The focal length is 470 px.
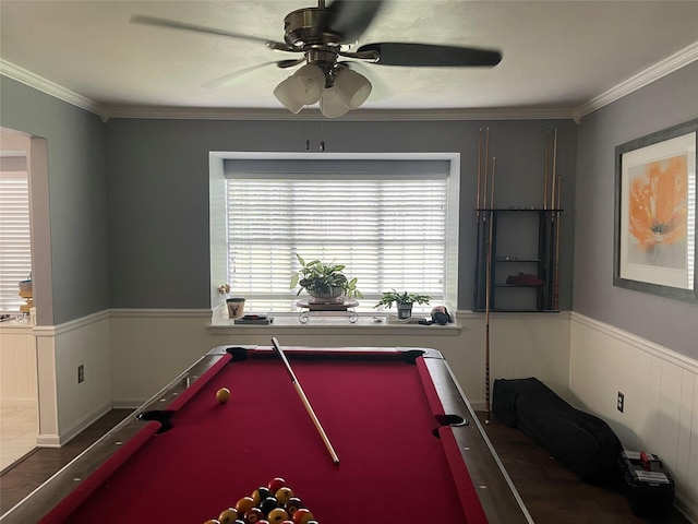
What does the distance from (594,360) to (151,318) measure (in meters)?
3.49

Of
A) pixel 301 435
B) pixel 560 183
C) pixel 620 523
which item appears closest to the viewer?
pixel 301 435

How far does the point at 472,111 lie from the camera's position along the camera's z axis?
379 cm

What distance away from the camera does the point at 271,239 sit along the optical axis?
175 inches

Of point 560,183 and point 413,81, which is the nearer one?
point 413,81

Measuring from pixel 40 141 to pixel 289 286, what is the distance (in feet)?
7.26

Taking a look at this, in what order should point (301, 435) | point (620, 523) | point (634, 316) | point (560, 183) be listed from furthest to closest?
point (560, 183) → point (634, 316) → point (620, 523) → point (301, 435)

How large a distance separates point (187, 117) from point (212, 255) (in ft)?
3.74

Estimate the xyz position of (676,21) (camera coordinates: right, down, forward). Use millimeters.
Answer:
(1488, -1092, 2154)

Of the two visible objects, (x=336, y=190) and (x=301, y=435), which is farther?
(x=336, y=190)

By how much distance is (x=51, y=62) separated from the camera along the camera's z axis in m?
2.73

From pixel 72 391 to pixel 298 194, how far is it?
2388mm

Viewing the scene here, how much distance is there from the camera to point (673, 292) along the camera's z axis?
2.58 m

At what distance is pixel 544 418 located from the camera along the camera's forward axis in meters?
3.14

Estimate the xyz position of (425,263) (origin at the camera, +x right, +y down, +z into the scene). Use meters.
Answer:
(0.72, 0.02, 4.42)

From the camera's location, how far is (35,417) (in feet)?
12.3

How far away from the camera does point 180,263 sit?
3.93 meters

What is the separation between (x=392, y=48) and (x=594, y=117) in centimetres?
235

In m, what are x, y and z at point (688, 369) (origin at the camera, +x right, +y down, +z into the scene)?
(1.78, 0.56, 2.48)

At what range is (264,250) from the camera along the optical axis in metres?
4.45

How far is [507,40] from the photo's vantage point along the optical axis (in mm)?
2365

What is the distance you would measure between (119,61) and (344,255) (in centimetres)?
240
